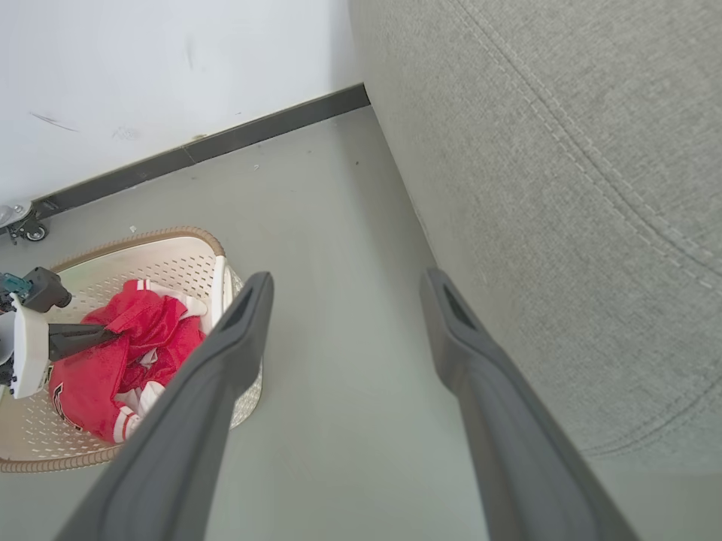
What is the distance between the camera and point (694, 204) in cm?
13.6

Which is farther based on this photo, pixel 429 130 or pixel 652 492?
pixel 652 492

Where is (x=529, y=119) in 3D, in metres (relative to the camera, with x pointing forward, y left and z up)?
(0.178, -0.078, 0.070)

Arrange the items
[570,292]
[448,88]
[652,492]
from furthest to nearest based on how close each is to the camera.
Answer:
1. [652,492]
2. [448,88]
3. [570,292]

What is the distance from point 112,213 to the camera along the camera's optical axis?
2.145 ft

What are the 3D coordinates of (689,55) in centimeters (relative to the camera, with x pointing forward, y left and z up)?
(14.5, -12.5, 8.2)

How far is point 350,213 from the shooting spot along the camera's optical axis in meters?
0.568

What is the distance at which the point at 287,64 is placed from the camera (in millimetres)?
560

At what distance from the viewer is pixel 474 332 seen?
86 millimetres

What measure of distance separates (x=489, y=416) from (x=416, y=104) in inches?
9.80

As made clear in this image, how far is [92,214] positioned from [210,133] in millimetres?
283

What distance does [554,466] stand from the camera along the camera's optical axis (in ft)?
0.192

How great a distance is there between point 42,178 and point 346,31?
0.586 m

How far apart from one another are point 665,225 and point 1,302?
495 mm

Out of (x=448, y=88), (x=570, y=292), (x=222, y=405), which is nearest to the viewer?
(x=222, y=405)

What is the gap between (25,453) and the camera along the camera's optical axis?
1.127ft

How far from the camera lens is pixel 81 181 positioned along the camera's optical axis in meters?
0.638

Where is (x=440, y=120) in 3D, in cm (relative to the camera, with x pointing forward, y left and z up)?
(23.9, -5.0, 9.5)

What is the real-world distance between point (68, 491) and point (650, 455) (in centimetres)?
59.8

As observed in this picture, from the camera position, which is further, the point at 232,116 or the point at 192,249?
the point at 232,116

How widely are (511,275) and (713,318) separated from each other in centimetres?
8.1

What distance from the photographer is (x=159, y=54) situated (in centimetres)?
49.5

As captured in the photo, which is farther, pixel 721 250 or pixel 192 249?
pixel 192 249
